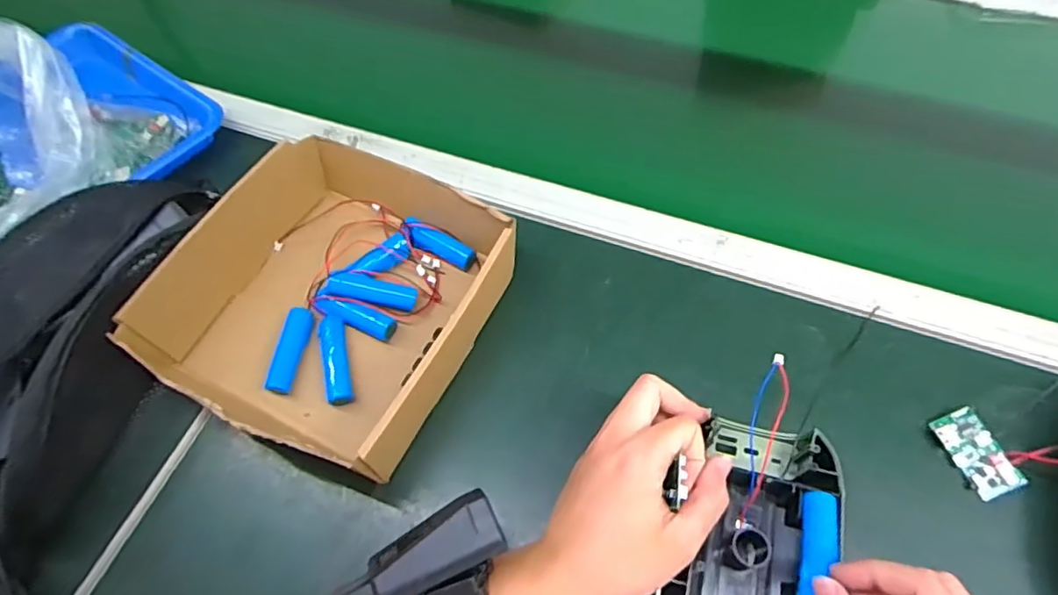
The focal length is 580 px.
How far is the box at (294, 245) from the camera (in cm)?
44.0
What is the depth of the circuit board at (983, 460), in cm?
39.3
